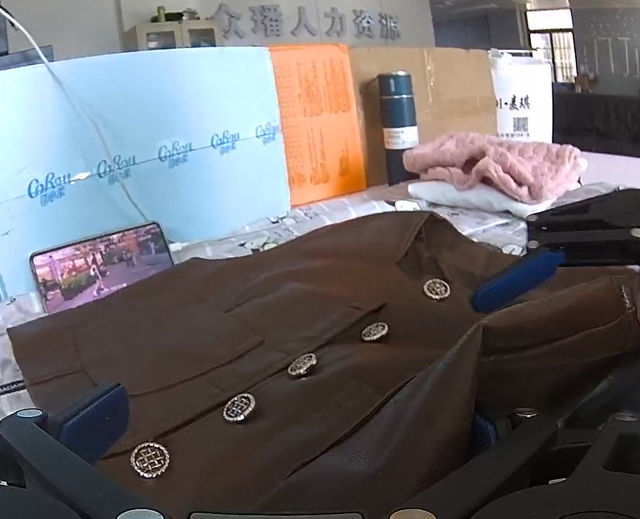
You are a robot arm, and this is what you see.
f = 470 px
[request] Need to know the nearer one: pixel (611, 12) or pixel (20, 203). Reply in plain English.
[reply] Pixel (20, 203), I think.
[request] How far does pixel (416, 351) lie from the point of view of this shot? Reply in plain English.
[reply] It's about 294 mm away.
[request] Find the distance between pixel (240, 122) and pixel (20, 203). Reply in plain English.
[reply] 337 mm or so.
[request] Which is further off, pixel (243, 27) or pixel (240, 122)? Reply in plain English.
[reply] Pixel (243, 27) is the more distant one.
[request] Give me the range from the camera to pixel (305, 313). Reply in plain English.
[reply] Around 358 mm.
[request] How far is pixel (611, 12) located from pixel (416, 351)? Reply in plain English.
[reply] It's about 7149 mm.
